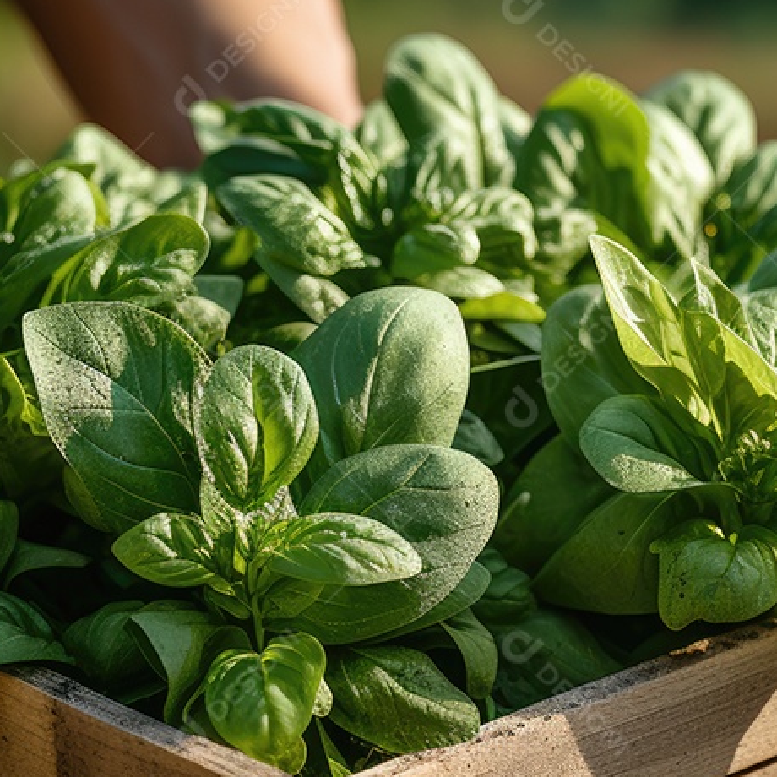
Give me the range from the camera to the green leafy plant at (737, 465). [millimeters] 819 millimeters
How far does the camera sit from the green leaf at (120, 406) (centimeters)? 78.5 centimeters
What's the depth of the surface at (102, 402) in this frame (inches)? 30.8 inches
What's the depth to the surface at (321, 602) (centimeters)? 77.0 centimeters
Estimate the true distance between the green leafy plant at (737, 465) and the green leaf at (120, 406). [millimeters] 189 millimeters
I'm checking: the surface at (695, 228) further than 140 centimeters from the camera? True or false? False
